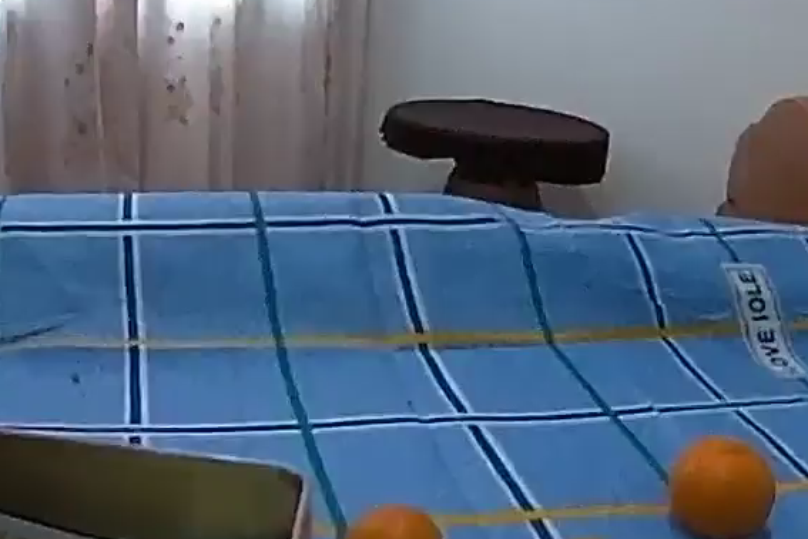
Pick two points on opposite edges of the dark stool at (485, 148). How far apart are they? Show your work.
True span ~ 58.4 cm
Edges: (382, 128), (603, 172)
Span in pixels = sqrt((603 - 382)**2 + (172 - 128)**2) = 225 px
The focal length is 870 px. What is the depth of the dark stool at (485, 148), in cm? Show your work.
Distance = focal length * true span / span in pixels = 870 * 58.4 / 225 = 225.8 cm
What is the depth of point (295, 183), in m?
2.319
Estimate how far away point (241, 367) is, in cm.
45.0
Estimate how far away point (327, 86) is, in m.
2.403
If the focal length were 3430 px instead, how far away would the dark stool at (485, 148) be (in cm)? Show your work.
Distance = focal length * true span / span in pixels = 3430 * 58.4 / 225 = 890.3 cm
